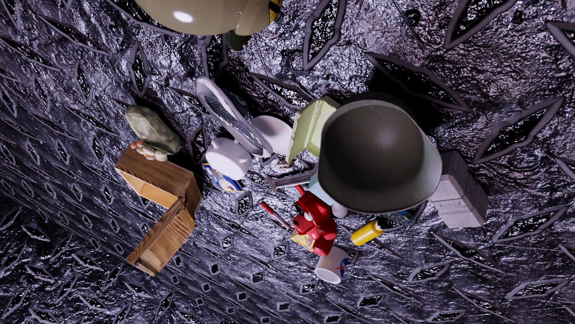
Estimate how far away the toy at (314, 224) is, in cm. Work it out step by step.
Endpoints: (296, 185), (327, 255)
Actual size ≈ 21.7 cm
Size in pixels = √((327 - 296)² + (255 - 185)²) = 77 px
Focal length ≈ 410 px
Depth = focal length · actual size / size in pixels = 410 · 21.7 / 77 = 115.5 cm
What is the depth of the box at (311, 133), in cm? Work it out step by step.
Endpoints: (317, 99), (291, 161)
Actual size ≈ 15.3 cm
Size in pixels = √((317 - 291)² + (161 - 99)²) = 67 px
Depth = focal length · actual size / size in pixels = 410 · 15.3 / 67 = 93.6 cm
